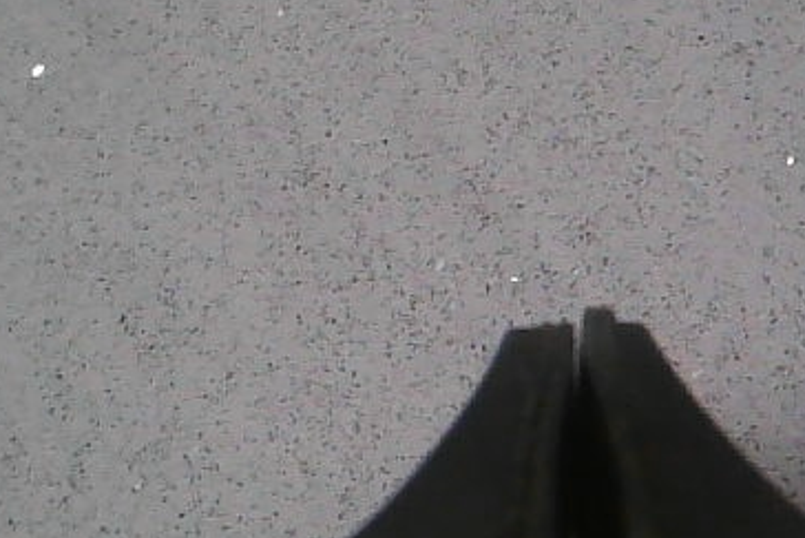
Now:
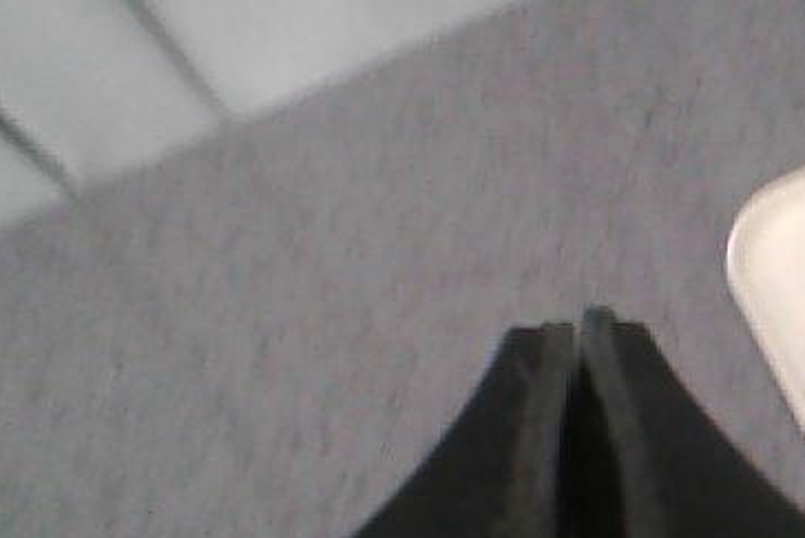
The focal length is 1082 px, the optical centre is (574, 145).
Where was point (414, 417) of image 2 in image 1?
[572, 68]
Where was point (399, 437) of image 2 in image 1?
[558, 85]
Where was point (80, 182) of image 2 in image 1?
out of view
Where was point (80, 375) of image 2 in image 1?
[249, 10]
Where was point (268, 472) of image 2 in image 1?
[435, 108]
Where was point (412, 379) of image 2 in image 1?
[570, 34]
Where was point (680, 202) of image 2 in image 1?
out of view
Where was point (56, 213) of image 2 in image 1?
out of view
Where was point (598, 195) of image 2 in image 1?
out of view
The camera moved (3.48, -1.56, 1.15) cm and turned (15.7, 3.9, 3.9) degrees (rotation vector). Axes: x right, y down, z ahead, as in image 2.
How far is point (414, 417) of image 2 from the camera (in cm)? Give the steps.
Same point in image 1: (572, 68)
Lens distortion: small
Corrected for the turn = (572, 68) rotated by (-15.7, -3.9, -3.9) degrees = (502, 371)
Shift in x = 502 - 414 = 88 px
Pixels from centre = 502 - 574 = -72 px
Depth = (focal length * move right - pixels from centre * move ahead) / shift = (1082 * 3.48 - (-72) * 1.15) / 88 = (3765.36 - (-82.8)) / 88 = 3848.16 / 88 = 43.7 cm
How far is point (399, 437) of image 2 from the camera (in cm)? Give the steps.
Same point in image 1: (558, 85)
Lens distortion: small
Corrected for the turn = (558, 85) rotated by (-15.7, -3.9, -3.9) degrees = (489, 389)
Shift in x = 489 - 399 = 90 px
Pixels from centre = 489 - 574 = -85 px
Depth = (focal length * move right - pixels from centre * move ahead) / shift = (1082 * 3.48 - (-85) * 1.15) / 90 = (3765.36 - (-97.75)) / 90 = 3863.11 / 90 = 42.9 cm
